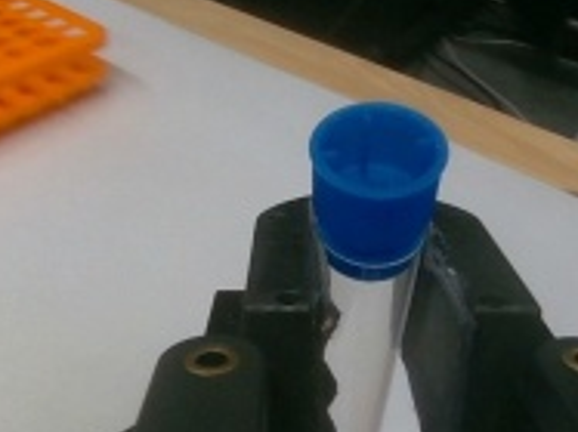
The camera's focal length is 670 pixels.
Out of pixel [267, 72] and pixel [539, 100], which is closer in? Pixel [267, 72]
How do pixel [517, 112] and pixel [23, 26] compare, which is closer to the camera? Pixel [23, 26]
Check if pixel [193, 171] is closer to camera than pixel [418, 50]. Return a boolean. True
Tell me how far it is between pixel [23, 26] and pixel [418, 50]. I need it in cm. 156.5 cm
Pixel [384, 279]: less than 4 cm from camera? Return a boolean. False
